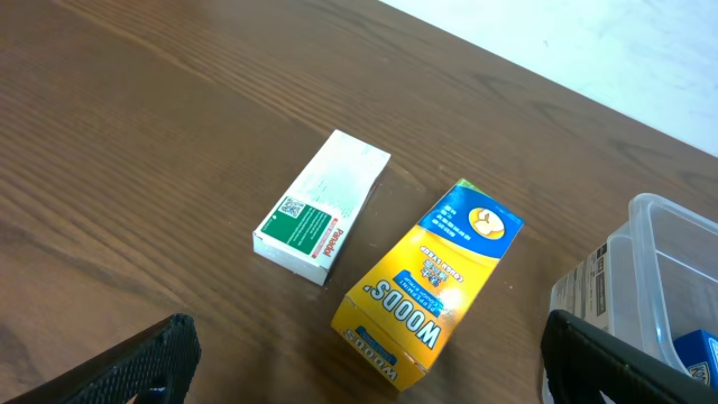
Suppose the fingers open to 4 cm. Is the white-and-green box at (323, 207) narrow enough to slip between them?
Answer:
No.
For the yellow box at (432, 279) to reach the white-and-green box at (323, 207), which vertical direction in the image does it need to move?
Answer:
Up.
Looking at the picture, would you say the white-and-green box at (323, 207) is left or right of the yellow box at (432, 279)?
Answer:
Left.
